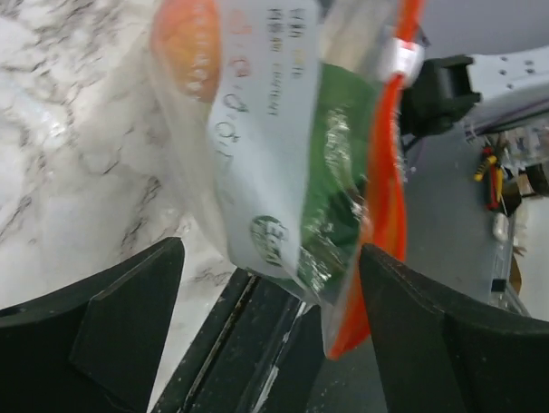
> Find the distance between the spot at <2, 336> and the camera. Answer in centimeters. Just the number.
5.8
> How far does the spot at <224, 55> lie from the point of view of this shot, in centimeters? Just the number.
17.3
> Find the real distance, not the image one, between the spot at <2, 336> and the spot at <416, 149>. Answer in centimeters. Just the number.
64.5
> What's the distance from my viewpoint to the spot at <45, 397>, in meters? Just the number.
0.071
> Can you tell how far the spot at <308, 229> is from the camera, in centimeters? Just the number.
16.4
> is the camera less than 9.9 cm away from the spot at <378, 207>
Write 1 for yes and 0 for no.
0
